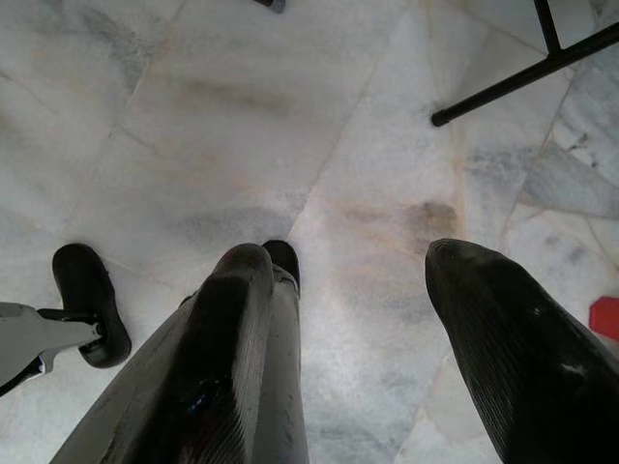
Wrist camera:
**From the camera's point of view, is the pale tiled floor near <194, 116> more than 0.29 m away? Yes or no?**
Yes.

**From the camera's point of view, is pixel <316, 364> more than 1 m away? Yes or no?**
No.

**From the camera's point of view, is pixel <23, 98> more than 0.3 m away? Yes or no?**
Yes.

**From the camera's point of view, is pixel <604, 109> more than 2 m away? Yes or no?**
No.

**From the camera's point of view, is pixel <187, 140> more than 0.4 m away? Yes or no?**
Yes.

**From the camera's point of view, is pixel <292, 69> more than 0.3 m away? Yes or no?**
Yes.

